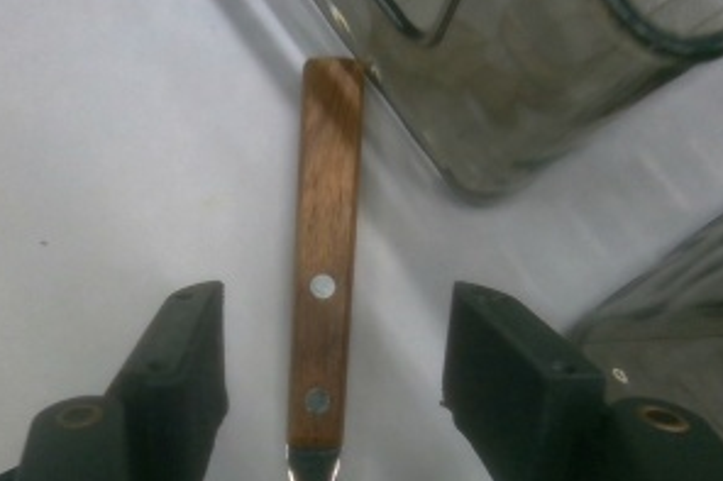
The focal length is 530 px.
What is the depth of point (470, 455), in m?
0.135
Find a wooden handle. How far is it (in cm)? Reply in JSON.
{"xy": [323, 238], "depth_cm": 13.4}
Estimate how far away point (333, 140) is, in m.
0.136
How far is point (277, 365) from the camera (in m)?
0.138
